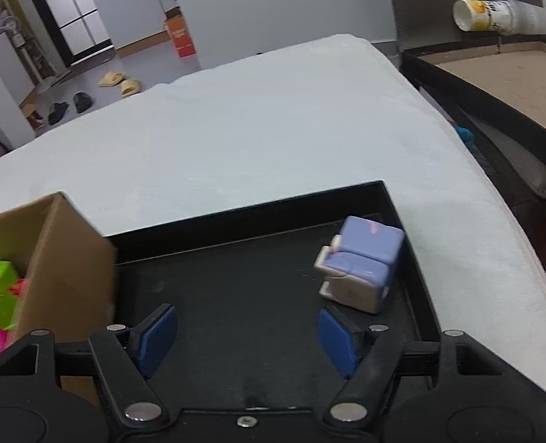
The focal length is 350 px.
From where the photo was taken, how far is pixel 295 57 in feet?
1.58

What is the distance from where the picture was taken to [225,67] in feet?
1.70

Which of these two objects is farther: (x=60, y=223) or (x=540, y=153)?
(x=540, y=153)

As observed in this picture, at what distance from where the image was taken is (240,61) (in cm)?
51.7

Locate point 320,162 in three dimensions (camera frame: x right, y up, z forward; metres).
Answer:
(0.044, 0.054, 0.314)

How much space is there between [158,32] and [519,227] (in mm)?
2554

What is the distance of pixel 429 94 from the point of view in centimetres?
41.8

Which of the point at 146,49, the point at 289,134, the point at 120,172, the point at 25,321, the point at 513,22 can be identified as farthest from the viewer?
the point at 146,49

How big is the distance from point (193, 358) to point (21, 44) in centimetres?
308.7

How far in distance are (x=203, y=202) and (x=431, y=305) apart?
0.22 m

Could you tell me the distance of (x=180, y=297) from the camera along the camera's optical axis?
24.7 centimetres

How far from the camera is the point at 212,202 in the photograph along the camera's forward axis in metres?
0.31

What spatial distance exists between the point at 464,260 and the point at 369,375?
18.0cm

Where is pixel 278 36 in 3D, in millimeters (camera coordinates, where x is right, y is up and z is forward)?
(33, 777, 1320)

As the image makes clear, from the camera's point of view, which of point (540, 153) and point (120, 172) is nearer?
point (540, 153)

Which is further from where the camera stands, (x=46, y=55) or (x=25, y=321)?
(x=46, y=55)

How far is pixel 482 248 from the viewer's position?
8.43 inches

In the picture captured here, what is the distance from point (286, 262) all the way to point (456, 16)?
0.56 m

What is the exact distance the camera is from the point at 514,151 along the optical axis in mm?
296

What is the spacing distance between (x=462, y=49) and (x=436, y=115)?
24.6cm

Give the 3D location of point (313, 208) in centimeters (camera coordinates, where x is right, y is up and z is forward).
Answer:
(3.0, 1.0, 25.5)

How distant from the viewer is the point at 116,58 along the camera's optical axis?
2.23 meters

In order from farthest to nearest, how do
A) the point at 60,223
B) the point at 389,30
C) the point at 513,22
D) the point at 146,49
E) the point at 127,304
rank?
the point at 146,49 > the point at 389,30 > the point at 513,22 > the point at 127,304 > the point at 60,223
